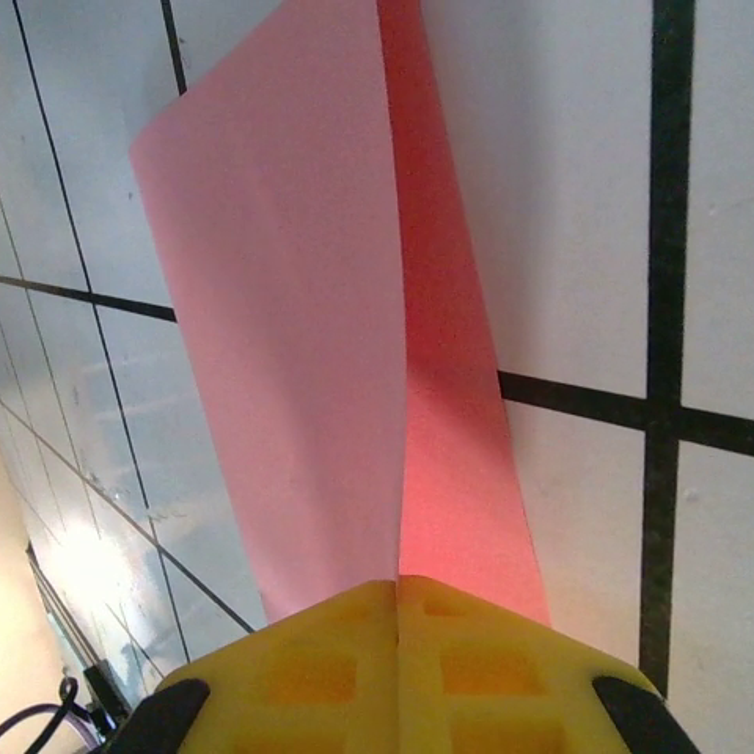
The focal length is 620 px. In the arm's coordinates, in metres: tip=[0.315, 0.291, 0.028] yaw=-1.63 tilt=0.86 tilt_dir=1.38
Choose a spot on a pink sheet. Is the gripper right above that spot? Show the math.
Pink sheet: pixel (299, 189)
Where the gripper would land: (459, 572)
Offset right in the image ≈ -0.036 m
Offset up in the image ≈ 0.059 m
Image right, in the arm's axes = (cos(yaw), sin(yaw)) = (cos(-1.63), sin(-1.63)) = (-0.059, -0.998)
Image up, in the arm's axes = (-sin(yaw), cos(yaw)) = (0.998, -0.059)
Move = offset right · image right + offset up · image up = -0.036 · (-0.059, -0.998) + 0.059 · (0.998, -0.059) = (0.061, 0.032) m
Target = tip + move = (0.315, 0.291) + (0.061, 0.032) = (0.376, 0.323) m
Distance to move = √(0.061² + 0.032²) = 0.069 m
Lined up (within 0.02 m)? 0.069 ≥ 0.02, so no
